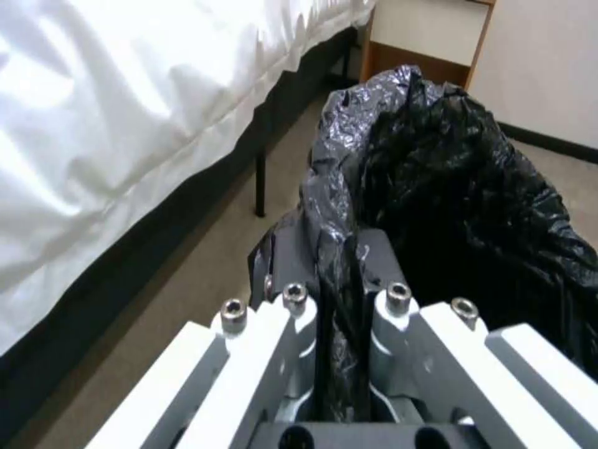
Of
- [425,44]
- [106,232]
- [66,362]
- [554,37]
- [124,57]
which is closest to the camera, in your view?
[124,57]

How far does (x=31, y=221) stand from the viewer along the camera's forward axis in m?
0.215

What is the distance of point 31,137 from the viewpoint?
8.01 inches

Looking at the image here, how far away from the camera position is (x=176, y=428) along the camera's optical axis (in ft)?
0.220

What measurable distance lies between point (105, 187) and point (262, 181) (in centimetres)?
58.0

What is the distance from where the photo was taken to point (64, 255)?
0.837 feet

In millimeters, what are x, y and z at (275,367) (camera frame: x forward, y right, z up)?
(75, -6, -27)

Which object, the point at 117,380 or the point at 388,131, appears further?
the point at 117,380

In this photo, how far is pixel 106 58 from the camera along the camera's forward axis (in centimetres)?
23.9

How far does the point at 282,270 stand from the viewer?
0.336ft

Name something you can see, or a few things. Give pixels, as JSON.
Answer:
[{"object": "black bag liner", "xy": [448, 188]}]

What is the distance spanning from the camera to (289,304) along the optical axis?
0.298ft

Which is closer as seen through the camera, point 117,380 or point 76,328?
point 76,328

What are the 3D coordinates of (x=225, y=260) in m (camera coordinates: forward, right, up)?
(0.760, -0.184, -0.070)

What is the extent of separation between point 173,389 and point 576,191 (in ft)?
5.187

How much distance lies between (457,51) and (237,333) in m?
1.227

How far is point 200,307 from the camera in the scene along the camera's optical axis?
66.5cm

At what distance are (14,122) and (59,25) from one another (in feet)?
0.189
